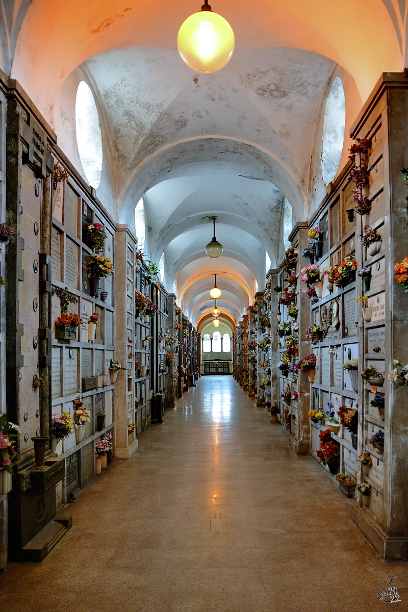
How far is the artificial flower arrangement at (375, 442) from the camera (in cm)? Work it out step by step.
Endpoints: (380, 429), (379, 451)
True size ≈ 18.9 cm
Size in pixels = √((380 - 379)² + (451 - 429)²) = 22 px
Focal length ≈ 440 px
Distance = focal length · true size / size in pixels = 440 · 18.9 / 22 = 378.0 cm
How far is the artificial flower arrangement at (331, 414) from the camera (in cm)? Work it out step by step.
Endpoints: (328, 402), (338, 423)
True size ≈ 32.3 cm
Size in pixels = √((338 - 328)² + (423 - 402)²) = 23 px
Distance = focal length · true size / size in pixels = 440 · 32.3 / 23 = 617.9 cm
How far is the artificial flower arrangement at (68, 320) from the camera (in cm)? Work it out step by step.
Endpoints: (54, 320), (82, 321)
True size ≈ 30.4 cm
Size in pixels = √((82 - 54)² + (321 - 320)²) = 28 px
Distance = focal length · true size / size in pixels = 440 · 30.4 / 28 = 477.7 cm
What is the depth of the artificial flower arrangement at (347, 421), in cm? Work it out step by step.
Endpoints: (350, 407), (350, 432)
True size ≈ 25.1 cm
Size in pixels = 432 - 407 = 25 px
Distance = focal length · true size / size in pixels = 440 · 25.1 / 25 = 441.8 cm
